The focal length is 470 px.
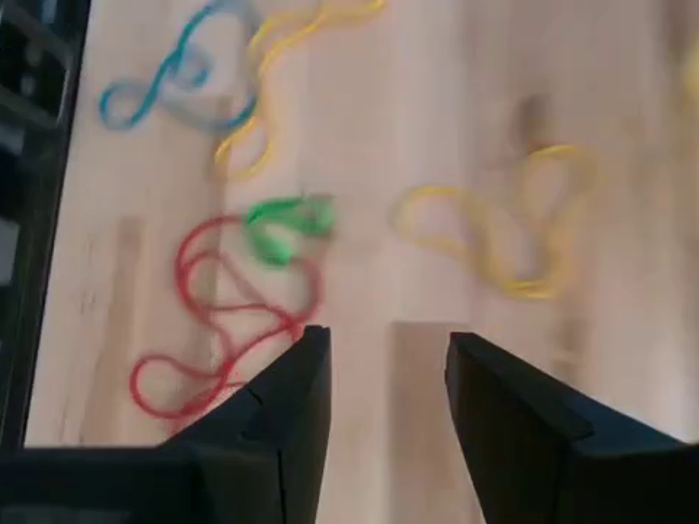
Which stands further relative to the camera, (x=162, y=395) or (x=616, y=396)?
(x=162, y=395)

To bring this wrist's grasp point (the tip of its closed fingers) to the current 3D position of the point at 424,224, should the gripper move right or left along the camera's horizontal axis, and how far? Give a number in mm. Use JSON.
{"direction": "right", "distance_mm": 26}

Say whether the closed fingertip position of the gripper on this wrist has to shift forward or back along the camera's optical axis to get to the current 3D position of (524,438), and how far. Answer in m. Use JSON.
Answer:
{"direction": "back", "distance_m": 0.041}

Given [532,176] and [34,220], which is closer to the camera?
[532,176]

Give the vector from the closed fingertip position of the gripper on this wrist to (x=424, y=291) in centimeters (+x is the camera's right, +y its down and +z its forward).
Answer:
(2.5, -0.4, 11.9)

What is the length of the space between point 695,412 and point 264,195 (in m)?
0.223

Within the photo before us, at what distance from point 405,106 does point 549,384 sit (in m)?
0.198

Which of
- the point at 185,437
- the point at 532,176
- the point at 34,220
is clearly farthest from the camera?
the point at 34,220

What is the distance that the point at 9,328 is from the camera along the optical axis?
0.247 m

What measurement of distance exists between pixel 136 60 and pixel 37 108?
6.1 centimetres

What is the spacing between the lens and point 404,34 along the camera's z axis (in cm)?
25.5

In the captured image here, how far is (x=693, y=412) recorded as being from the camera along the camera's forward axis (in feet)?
0.674

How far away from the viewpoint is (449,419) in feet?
0.710

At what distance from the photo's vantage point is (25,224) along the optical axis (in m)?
0.257

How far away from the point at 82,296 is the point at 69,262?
0.067ft

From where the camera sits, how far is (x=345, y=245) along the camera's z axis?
23.7 cm

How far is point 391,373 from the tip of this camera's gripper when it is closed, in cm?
11.9

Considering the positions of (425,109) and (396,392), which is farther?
(425,109)

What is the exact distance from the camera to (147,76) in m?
0.267

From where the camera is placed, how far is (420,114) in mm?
245

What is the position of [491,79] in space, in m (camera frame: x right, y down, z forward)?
(0.073, -0.094, 0.244)

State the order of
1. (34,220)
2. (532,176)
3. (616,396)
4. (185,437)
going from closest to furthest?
1. (185,437)
2. (616,396)
3. (532,176)
4. (34,220)

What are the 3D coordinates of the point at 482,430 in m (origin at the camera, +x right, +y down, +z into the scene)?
(0.023, 0.029, 0.083)

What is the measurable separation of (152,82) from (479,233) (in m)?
0.199

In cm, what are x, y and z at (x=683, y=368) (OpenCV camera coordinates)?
(14.8, 4.8, 20.9)

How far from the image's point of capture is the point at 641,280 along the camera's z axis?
21.8 centimetres

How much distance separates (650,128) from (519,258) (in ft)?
0.300
